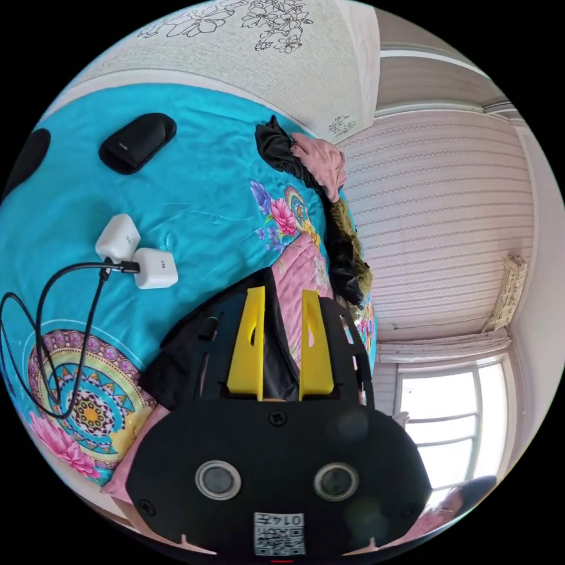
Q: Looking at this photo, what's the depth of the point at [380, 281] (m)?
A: 2.087
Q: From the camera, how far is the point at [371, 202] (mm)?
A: 1542
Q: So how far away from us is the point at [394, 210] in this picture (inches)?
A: 57.8
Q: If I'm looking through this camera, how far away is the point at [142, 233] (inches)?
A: 7.3
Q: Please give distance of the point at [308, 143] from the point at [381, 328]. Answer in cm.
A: 287.2
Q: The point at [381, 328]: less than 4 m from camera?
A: yes
